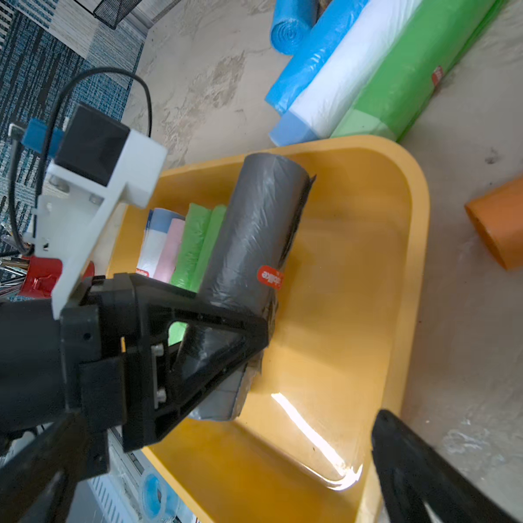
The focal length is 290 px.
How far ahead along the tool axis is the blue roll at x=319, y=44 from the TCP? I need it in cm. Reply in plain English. The approach depth from the fingertips to the blue roll at x=319, y=44 is about 26.3 cm.
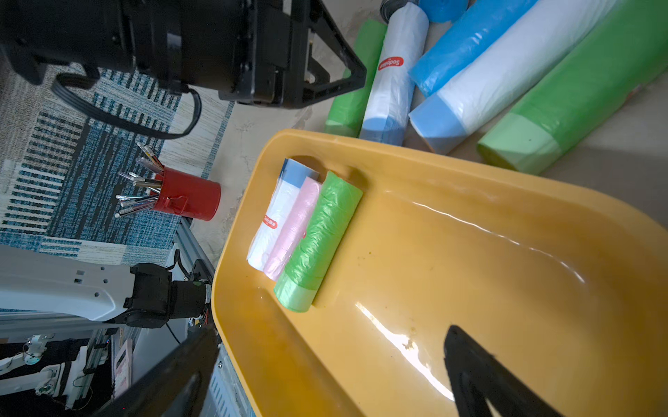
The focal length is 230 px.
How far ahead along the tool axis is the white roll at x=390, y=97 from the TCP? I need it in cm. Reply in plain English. The approach depth from the fingertips to the white roll at x=390, y=97 is about 19.7 cm.
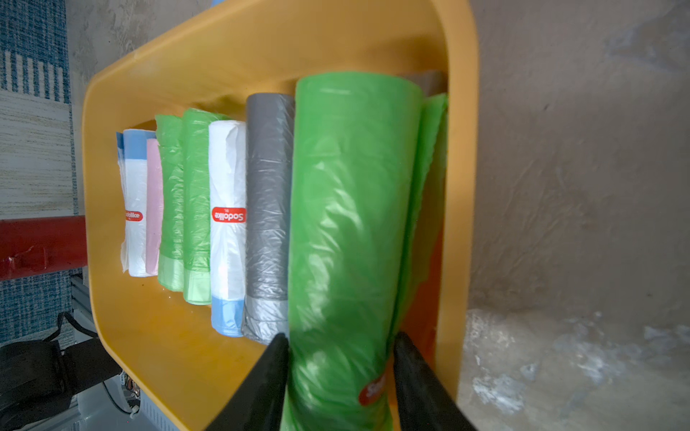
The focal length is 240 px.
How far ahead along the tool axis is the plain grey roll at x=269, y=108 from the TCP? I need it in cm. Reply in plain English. The approach depth from the fingertips to the plain grey roll at x=269, y=108 is about 9.8 cm.
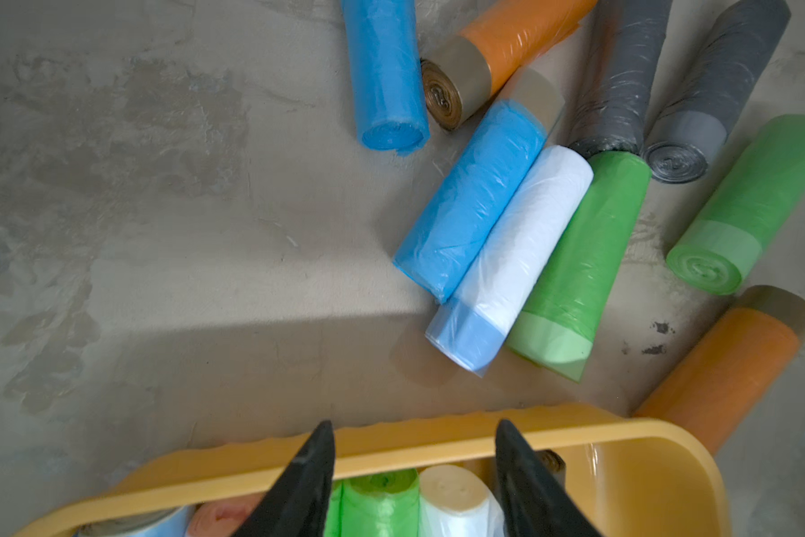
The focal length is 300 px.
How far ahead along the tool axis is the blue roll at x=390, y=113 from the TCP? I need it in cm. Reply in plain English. The approach depth from the fingertips to the blue roll at x=390, y=113 is about 12.9 cm.
